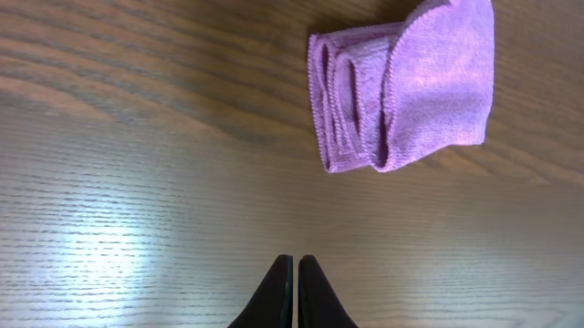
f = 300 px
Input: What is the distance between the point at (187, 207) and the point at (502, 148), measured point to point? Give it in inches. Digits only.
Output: 12.3
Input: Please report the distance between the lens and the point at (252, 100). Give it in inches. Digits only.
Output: 8.2
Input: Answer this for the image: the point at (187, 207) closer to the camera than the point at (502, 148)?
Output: Yes
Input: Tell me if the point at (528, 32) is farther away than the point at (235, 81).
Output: Yes
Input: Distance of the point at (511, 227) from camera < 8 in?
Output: No
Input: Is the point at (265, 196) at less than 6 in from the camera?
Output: No
